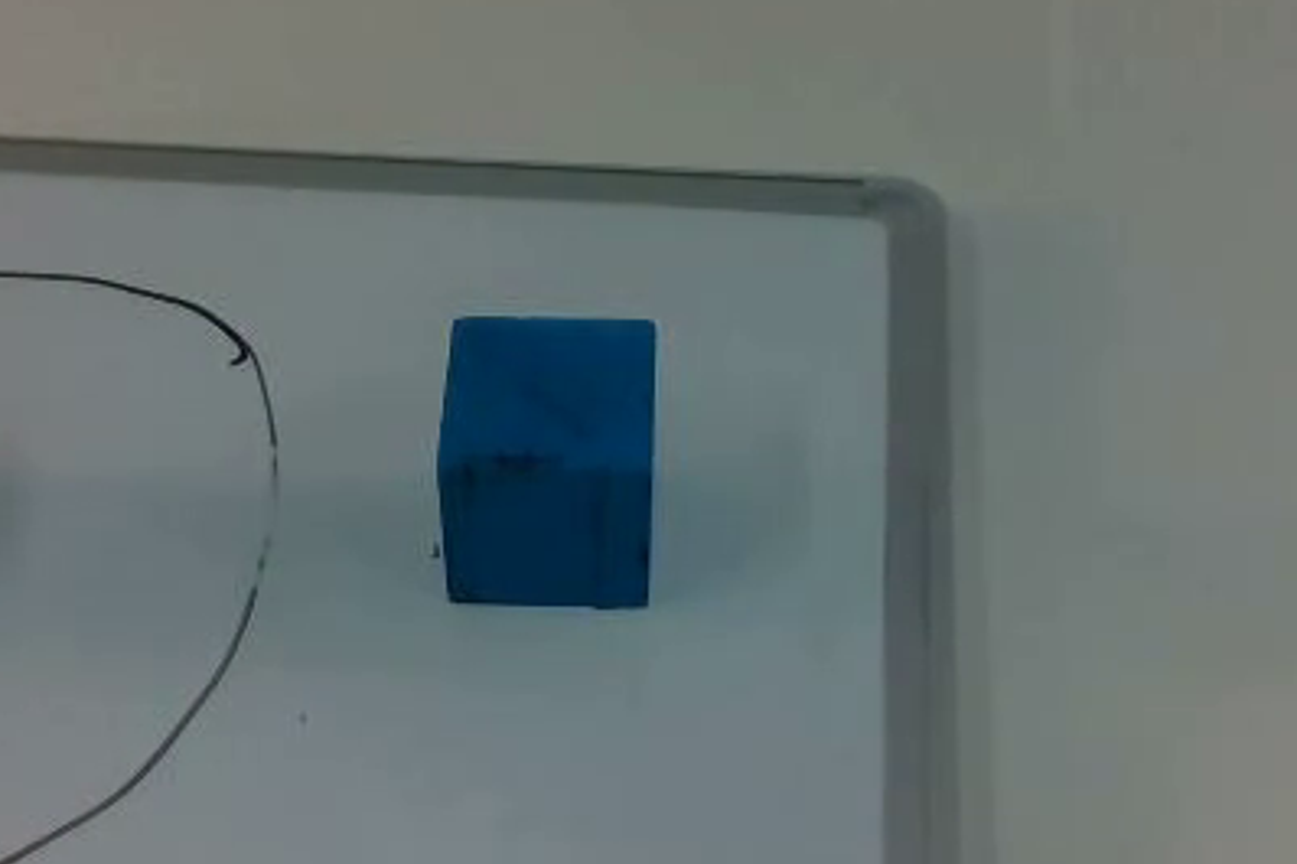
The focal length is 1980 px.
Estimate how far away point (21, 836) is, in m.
0.434
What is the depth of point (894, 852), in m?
0.430
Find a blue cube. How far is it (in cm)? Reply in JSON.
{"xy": [552, 396], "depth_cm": 45.1}
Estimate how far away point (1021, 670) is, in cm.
46.5
